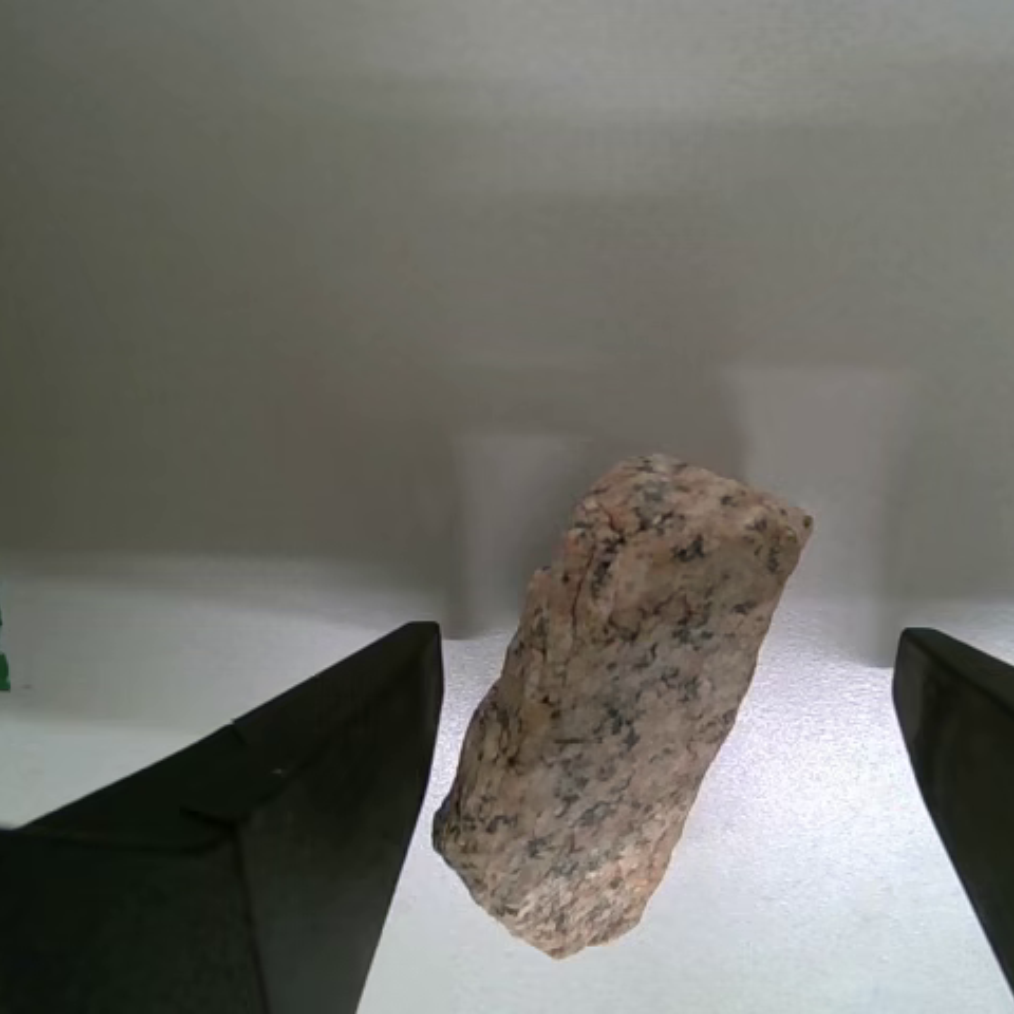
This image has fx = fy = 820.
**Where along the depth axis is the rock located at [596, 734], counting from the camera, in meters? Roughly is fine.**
0.08 meters from the camera.

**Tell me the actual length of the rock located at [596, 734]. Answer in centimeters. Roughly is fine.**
I'd guess 6 centimeters.

